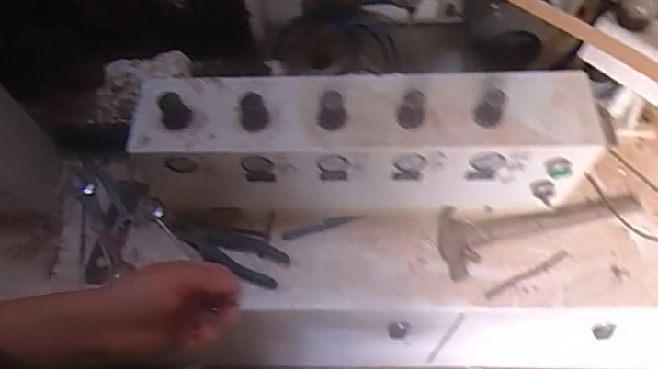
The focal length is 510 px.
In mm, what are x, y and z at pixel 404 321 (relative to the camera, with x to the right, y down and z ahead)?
(116, 210, 786)

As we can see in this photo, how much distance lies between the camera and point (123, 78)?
0.76 meters

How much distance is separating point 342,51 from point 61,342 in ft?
2.18

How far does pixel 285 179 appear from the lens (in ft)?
2.29

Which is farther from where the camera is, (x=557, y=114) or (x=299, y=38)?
(x=299, y=38)

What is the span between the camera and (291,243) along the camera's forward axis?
2.539ft

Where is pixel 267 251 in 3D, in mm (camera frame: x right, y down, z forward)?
(-90, 98, 760)

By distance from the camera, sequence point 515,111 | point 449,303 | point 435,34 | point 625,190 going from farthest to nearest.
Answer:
1. point 435,34
2. point 625,190
3. point 449,303
4. point 515,111

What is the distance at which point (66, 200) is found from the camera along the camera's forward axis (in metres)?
0.80

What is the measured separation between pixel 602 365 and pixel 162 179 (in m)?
0.92

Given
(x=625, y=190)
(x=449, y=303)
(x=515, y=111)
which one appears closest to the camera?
(x=515, y=111)

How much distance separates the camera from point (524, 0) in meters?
0.53

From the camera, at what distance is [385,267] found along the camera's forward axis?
75.5cm

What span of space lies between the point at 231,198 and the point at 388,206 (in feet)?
0.77

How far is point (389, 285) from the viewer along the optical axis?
74.7 centimetres

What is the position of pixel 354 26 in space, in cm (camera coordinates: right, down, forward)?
(4.3, -26.9, 87.2)

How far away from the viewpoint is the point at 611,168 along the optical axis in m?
0.81

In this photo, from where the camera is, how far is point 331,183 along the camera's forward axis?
707mm

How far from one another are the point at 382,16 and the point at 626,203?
507 millimetres

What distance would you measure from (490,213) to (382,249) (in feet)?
0.57

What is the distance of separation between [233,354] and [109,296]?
625mm

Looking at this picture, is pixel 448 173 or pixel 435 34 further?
pixel 435 34

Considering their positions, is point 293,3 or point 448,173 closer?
point 448,173
